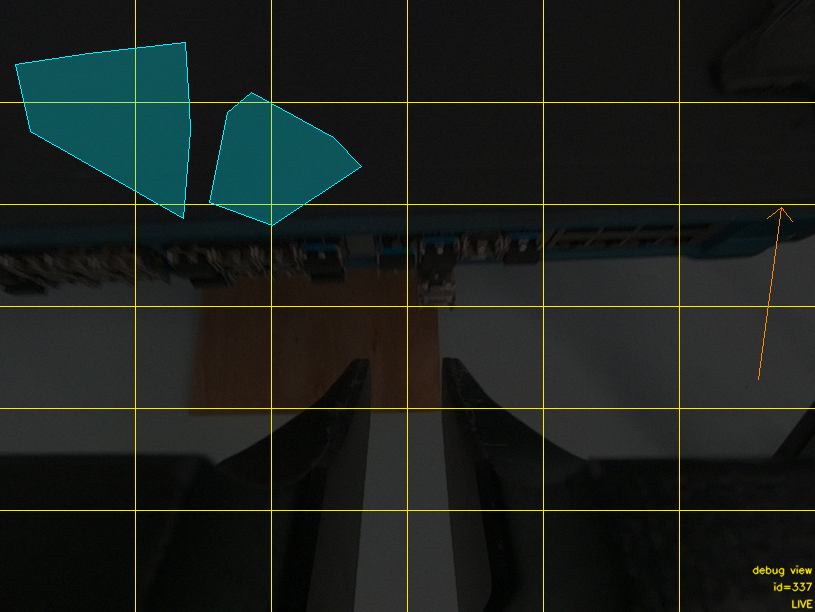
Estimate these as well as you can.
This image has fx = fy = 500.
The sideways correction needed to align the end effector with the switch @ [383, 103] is 7 mm to the left.
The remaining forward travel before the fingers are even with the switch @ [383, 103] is 81 mm.
